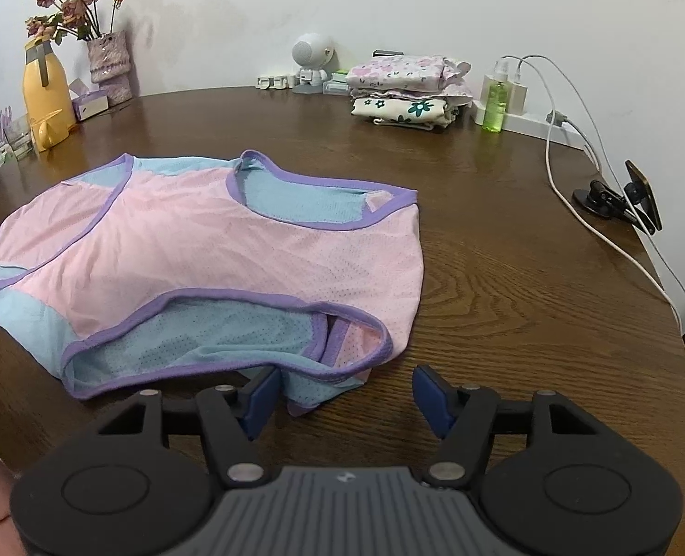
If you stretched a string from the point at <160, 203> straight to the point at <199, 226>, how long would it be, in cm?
roughly 7.7 centimeters
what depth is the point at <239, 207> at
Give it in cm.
The point at <239, 207> sits about 28.7 centimeters away.
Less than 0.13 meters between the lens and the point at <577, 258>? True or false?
False.
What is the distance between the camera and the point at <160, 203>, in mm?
It's 309 millimeters away.
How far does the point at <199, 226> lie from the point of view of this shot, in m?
Roughly 0.275 meters from the viewpoint.
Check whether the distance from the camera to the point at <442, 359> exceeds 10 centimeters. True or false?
True.
